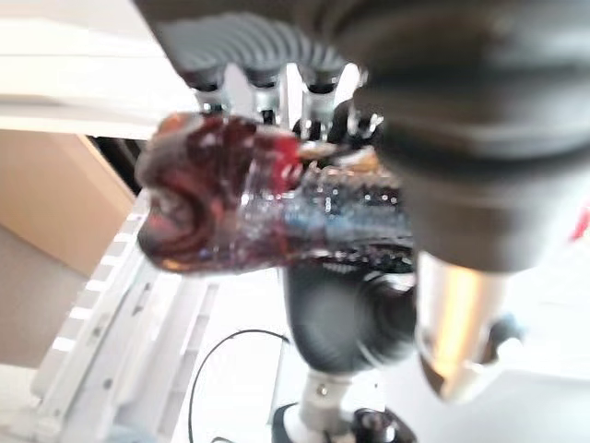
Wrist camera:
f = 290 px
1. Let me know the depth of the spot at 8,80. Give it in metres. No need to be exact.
~0.27 m.
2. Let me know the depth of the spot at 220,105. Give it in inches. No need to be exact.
~5 in.
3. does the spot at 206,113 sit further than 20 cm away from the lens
No.
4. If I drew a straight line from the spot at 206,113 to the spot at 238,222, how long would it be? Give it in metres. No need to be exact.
~0.04 m.
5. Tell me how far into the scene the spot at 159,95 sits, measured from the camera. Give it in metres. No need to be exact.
~0.26 m.
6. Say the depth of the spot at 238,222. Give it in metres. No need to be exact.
~0.10 m.
